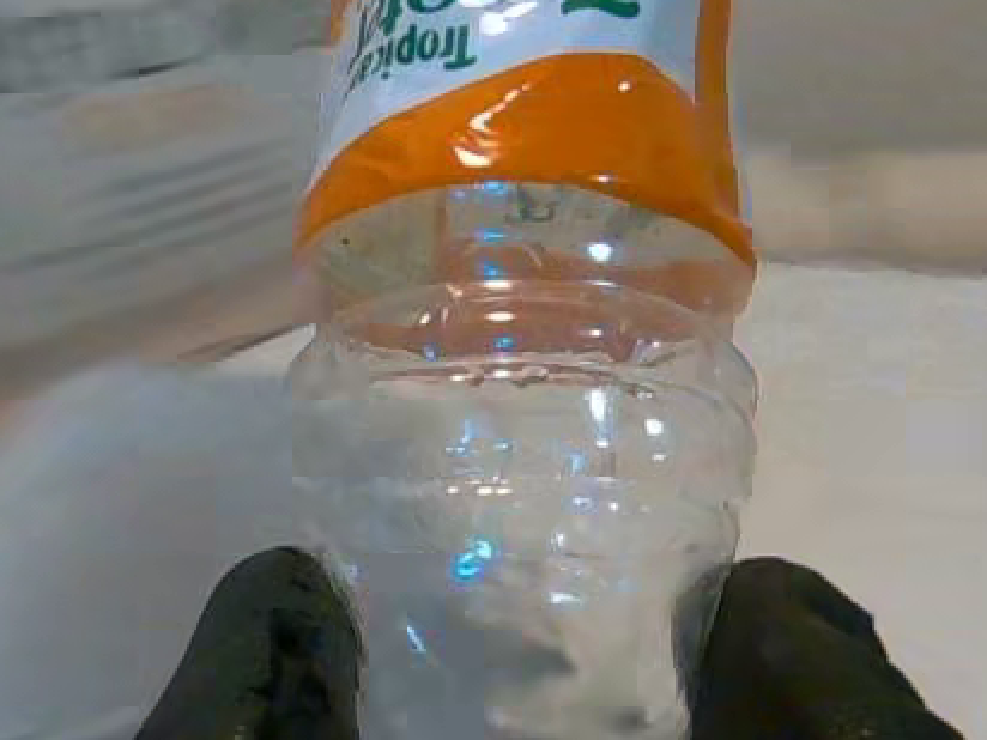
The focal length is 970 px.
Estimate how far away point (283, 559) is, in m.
0.09
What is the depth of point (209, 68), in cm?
90.6
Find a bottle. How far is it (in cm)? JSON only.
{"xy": [523, 384], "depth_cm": 8.7}
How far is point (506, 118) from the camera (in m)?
0.09
